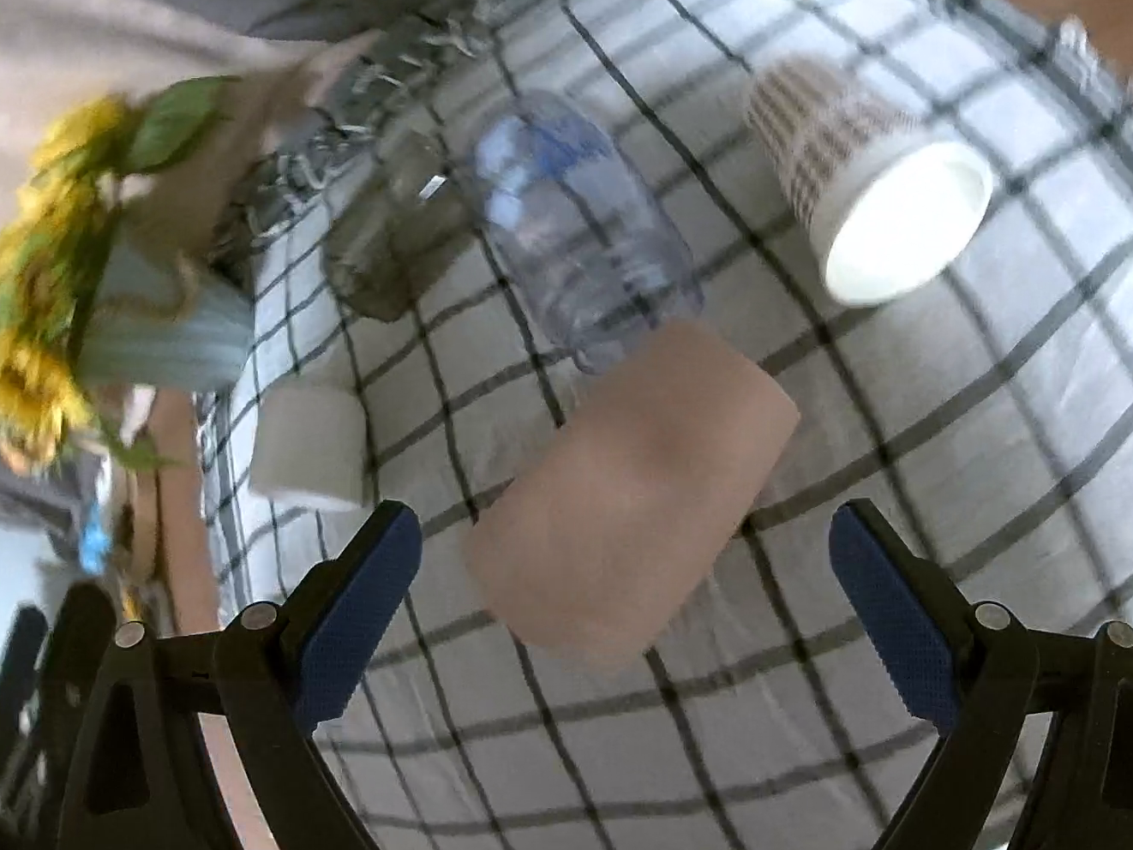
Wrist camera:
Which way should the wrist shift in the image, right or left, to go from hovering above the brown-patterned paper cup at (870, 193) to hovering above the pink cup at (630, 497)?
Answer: Left
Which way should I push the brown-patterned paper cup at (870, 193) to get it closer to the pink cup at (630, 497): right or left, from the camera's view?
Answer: Left
